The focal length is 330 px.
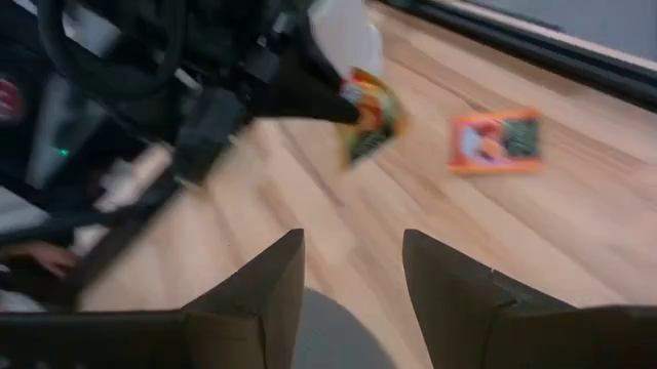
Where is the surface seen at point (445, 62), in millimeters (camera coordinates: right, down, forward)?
(141, -147, 391)

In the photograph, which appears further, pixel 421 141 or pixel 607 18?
pixel 607 18

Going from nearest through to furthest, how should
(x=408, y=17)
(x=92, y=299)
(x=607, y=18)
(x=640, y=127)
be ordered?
(x=640, y=127), (x=408, y=17), (x=92, y=299), (x=607, y=18)

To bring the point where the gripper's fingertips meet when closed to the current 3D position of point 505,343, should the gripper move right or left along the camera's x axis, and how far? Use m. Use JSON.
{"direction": "right", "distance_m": 0.021}

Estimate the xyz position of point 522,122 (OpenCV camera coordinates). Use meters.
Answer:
(0.184, -0.060, 0.310)

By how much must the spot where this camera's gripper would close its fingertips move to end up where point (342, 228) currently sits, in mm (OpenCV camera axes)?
(8, 28, 261)

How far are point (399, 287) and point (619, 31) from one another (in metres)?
1.31

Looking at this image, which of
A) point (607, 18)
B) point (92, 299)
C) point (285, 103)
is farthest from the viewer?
point (607, 18)

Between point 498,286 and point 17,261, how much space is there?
73.6 cm

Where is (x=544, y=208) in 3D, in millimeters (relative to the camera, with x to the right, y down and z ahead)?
(182, 19, 275)

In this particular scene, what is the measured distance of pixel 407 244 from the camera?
10.5cm

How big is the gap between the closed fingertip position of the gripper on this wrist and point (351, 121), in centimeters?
14.5

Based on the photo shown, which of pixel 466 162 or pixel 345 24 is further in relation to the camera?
pixel 345 24

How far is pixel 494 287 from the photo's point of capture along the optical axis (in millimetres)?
67

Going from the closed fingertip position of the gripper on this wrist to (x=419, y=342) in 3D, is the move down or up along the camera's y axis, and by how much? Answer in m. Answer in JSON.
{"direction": "down", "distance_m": 0.115}

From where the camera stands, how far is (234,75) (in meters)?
0.19

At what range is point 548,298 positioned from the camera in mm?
63

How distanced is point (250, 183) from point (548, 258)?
1.196 ft

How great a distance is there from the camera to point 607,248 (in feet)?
0.80

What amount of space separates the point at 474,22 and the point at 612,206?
242 mm

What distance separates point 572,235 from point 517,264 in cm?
4.6

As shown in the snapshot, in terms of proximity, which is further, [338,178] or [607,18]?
[607,18]

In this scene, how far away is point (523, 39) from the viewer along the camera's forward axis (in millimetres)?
336

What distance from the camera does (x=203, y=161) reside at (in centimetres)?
16.4

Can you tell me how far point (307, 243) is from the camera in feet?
1.27

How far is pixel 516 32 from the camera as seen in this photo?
339mm

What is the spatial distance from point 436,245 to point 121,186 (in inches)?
29.93
